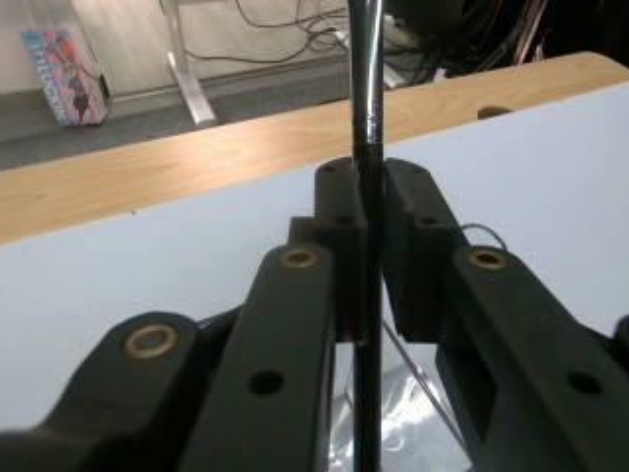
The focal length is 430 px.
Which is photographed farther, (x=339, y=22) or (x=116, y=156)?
(x=339, y=22)

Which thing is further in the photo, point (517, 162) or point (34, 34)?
point (34, 34)

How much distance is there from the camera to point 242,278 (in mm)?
249

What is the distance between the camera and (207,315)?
0.231m

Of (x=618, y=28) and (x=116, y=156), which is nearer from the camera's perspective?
(x=116, y=156)

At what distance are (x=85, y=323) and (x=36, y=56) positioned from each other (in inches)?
54.59

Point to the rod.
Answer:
(366, 109)

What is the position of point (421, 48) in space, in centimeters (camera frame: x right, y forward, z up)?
(48.8, 190.3, 85.3)

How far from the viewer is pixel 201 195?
29.5 centimetres

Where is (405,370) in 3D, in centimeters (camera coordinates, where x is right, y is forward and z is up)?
(4.6, 21.3, -6.8)

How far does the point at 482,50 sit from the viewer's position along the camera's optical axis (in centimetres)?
160.6

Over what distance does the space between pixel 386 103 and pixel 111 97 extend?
4.713ft

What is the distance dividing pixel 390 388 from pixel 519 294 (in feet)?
0.500

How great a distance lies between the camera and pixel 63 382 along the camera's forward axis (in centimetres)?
20.5

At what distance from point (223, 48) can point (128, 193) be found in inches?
67.01

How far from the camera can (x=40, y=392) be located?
201 millimetres

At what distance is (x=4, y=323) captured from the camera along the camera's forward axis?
0.224m

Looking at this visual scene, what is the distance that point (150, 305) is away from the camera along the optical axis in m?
0.234
